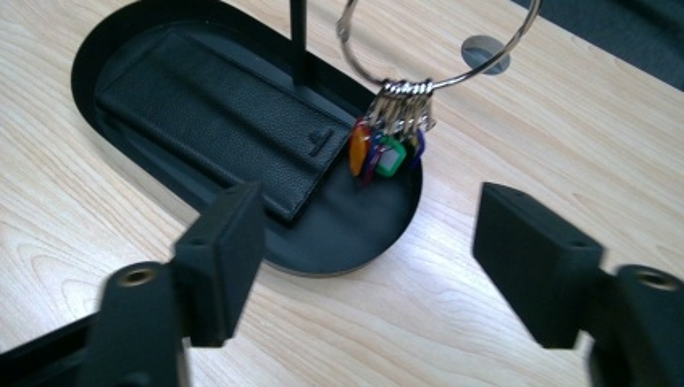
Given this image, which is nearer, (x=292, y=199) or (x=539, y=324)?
(x=539, y=324)

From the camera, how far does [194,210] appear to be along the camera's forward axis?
0.872 ft

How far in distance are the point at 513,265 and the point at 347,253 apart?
18.5 centimetres

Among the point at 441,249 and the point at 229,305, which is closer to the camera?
the point at 229,305

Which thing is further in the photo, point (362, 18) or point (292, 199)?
point (362, 18)

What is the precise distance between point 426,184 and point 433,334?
116mm

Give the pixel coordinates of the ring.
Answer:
[439,76]

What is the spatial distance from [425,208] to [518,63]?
0.189 m

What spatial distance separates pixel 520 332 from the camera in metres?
0.254

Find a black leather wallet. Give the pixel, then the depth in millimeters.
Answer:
[218, 121], 270 millimeters

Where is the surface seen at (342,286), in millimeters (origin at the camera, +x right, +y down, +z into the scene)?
(1, 68, 256)

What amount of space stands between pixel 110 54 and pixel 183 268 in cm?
31.9

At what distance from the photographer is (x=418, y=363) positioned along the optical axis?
0.793 feet

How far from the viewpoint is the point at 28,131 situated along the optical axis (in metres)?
0.278

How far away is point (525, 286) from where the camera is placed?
0.260 ft

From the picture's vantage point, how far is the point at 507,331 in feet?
0.833

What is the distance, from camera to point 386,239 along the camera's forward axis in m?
0.268

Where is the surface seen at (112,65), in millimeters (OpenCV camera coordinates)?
(-199, -111, 303)

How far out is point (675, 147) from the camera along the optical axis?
0.325 m
